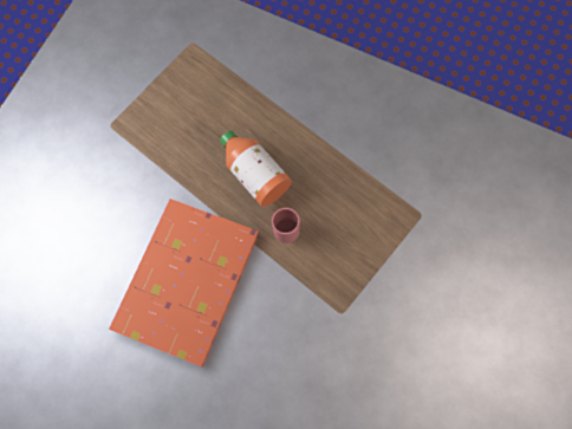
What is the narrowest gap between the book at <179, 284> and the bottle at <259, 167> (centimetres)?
4 cm.
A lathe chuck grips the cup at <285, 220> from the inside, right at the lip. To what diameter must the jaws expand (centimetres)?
4 cm.
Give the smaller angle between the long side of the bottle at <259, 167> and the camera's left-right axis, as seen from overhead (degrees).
50°.
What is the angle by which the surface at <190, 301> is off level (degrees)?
0°.
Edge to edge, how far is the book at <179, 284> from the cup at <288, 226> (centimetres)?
3 cm.
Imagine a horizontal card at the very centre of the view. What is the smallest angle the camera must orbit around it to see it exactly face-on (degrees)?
18°.
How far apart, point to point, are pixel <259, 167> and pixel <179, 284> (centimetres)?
24 cm.
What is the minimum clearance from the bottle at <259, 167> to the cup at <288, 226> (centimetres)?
3 cm.
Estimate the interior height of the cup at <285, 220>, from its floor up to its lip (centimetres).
6 cm.
